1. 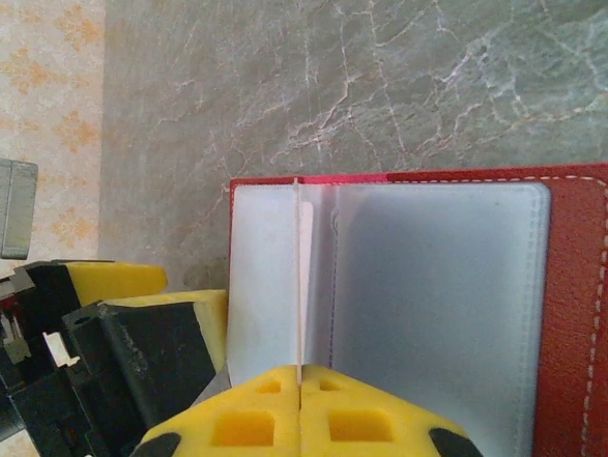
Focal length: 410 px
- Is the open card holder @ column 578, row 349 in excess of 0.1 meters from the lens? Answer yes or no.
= No.
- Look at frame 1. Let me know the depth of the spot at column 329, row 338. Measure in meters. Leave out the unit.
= 0.133
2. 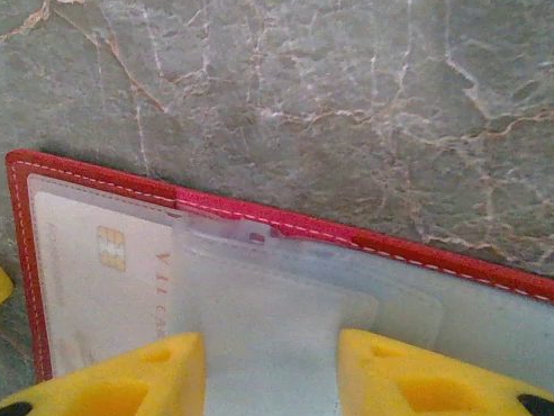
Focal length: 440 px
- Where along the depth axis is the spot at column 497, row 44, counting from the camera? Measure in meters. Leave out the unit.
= 0.069
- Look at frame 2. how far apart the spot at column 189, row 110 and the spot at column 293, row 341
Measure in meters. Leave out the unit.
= 0.056
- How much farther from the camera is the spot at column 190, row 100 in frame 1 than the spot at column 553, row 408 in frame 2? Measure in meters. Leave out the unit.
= 0.203
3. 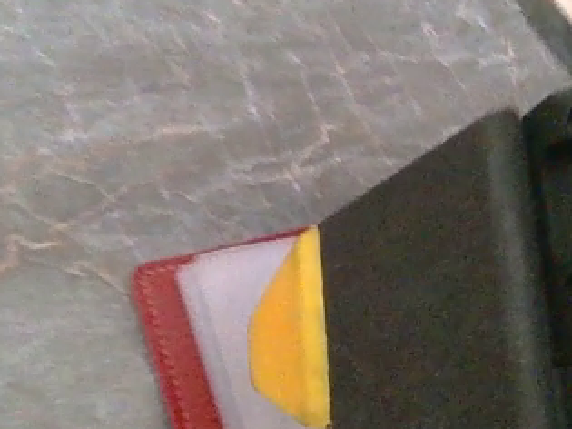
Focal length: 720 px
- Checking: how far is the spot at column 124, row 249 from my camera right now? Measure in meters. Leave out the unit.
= 0.205
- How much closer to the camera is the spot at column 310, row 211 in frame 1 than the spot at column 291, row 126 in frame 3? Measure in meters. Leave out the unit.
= 0.099
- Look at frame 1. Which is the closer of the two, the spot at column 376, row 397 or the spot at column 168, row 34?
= spot at column 376, row 397
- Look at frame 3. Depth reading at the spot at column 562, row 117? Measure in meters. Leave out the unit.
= 0.112
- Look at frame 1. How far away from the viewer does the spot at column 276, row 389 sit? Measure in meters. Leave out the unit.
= 0.081
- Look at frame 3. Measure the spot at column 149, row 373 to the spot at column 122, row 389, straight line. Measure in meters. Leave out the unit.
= 0.009
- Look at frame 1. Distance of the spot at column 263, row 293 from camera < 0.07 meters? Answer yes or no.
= No.
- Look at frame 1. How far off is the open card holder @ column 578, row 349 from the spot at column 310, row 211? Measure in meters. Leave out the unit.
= 0.086
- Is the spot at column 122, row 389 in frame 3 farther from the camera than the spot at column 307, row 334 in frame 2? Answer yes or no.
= Yes.
